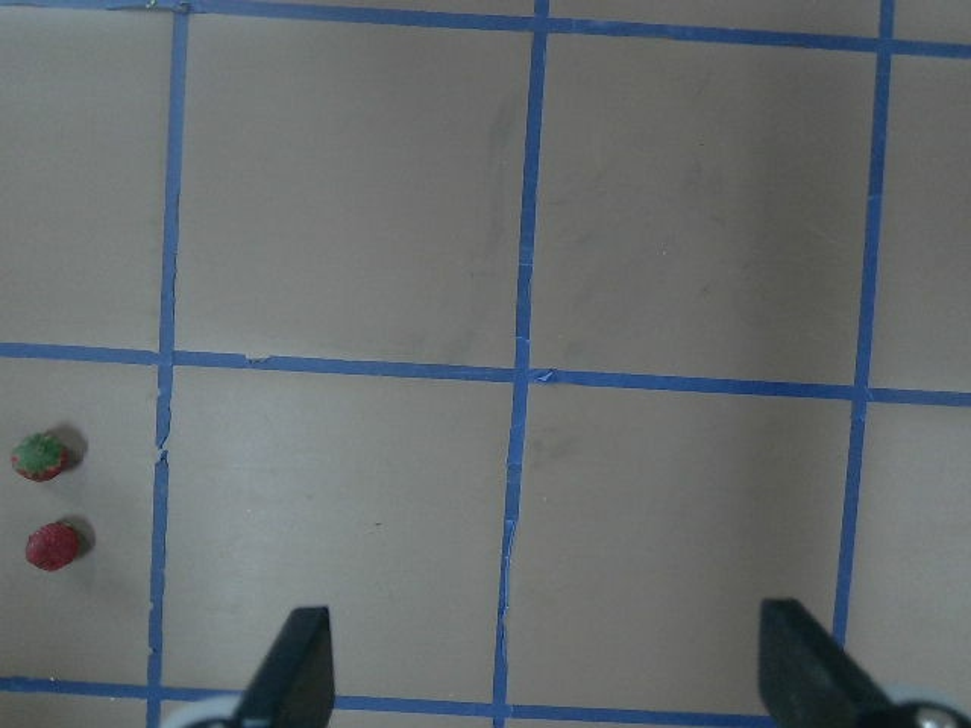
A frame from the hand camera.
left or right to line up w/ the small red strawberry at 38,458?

Left.

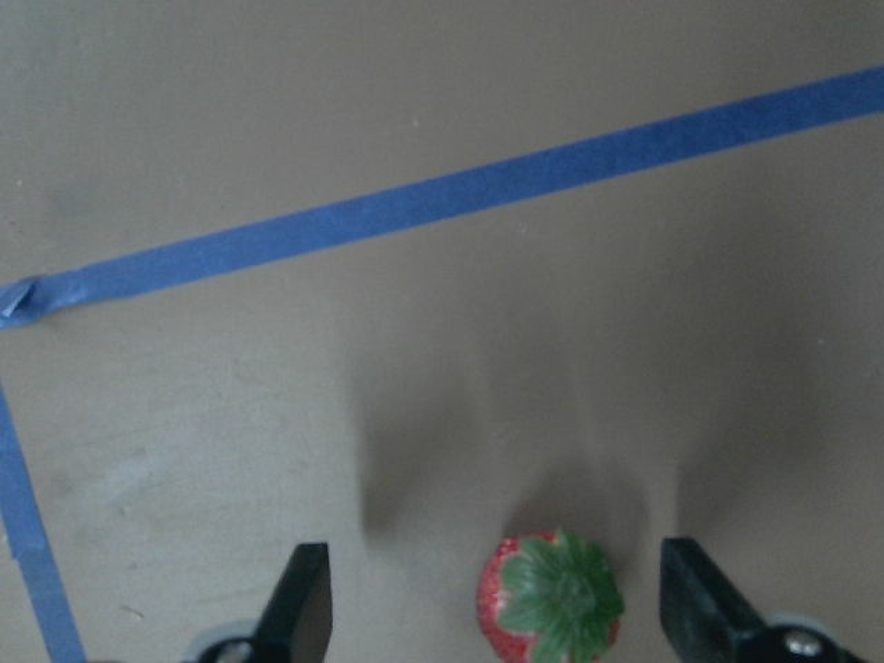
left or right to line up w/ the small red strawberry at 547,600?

Right.

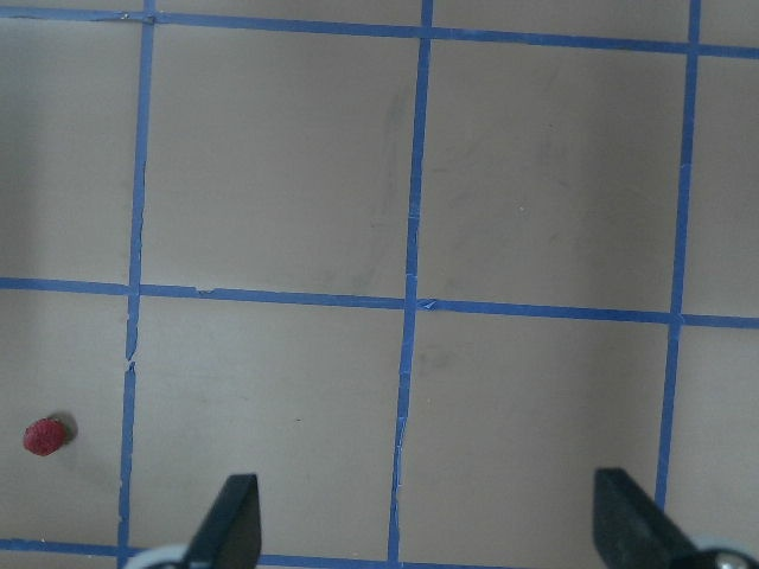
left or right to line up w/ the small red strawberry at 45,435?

Left.

